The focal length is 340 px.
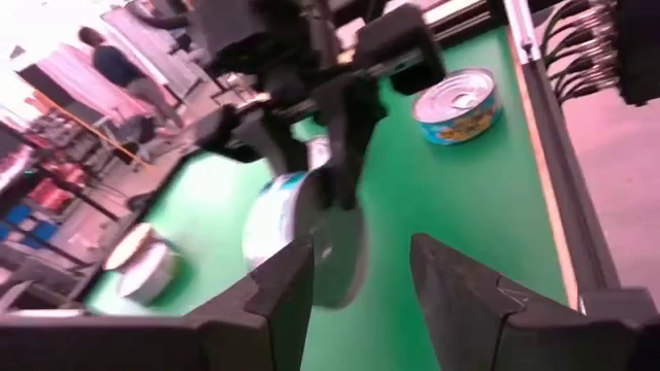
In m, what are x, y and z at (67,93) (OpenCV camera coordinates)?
(-3.448, -1.240, 4.293)

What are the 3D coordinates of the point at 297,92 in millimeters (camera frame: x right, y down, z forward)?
(-24, -65, 225)

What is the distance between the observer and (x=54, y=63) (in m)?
4.213

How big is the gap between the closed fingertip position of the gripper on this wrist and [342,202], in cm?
9.6

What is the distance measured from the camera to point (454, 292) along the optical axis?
73 mm

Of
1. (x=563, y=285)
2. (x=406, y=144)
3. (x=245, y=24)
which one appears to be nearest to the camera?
(x=245, y=24)

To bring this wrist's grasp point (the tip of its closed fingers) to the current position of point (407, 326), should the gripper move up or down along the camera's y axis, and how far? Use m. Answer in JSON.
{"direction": "down", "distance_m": 0.079}

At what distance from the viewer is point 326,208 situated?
199 mm

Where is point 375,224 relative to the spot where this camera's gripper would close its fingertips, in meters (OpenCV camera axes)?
(0.031, 0.015, 0.212)

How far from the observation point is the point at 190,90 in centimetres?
572.9

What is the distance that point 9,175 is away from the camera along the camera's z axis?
2.567 meters

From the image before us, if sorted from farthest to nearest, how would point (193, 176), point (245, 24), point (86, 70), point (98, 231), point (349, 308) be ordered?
point (86, 70) > point (98, 231) > point (193, 176) > point (349, 308) > point (245, 24)

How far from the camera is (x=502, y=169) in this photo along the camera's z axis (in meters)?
0.283

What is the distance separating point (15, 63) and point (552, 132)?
5627 millimetres

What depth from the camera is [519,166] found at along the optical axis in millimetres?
276

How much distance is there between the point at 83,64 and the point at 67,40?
317 mm

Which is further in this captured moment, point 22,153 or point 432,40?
point 22,153

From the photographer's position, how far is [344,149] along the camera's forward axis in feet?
0.673

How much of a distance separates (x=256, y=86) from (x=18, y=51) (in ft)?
18.157

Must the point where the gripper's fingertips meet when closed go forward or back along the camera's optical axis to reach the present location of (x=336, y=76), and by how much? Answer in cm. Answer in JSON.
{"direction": "forward", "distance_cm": 10.1}

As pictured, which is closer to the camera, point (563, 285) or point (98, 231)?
point (563, 285)

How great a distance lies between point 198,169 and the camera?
71.2cm

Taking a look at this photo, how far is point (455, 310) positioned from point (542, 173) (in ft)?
0.772

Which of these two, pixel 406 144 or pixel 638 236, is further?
pixel 638 236

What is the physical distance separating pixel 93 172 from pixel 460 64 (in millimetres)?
4917

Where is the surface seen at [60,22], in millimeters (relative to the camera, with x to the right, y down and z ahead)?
(-3519, -2151, 4271)

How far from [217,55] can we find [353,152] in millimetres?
97
